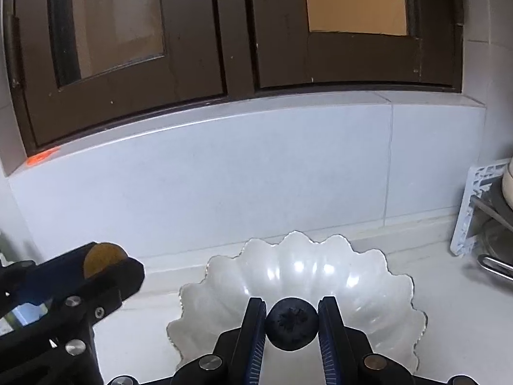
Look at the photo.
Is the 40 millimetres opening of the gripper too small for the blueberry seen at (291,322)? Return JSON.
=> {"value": false}
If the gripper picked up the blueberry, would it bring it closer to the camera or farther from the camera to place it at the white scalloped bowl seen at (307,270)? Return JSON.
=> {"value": "farther"}
